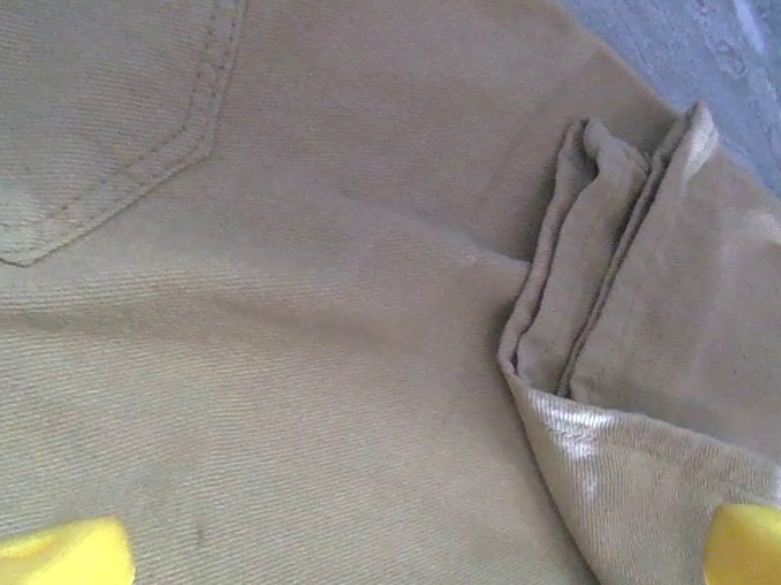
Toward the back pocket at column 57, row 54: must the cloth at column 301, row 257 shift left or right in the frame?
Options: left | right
left
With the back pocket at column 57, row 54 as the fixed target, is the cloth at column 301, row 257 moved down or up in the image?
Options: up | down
up
